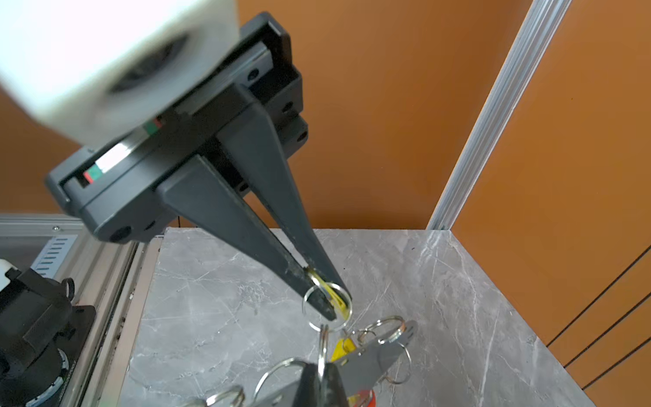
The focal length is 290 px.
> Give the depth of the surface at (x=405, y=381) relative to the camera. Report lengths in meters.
0.441 m.
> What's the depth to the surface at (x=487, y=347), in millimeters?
Around 523 mm.
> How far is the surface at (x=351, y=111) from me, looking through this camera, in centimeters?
I'd estimate 59.1 cm.
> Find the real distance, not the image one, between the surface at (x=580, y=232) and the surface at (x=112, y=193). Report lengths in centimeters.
I'd say 65.9 cm.
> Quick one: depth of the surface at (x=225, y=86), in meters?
Estimated at 0.110 m.
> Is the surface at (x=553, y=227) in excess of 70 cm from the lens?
No
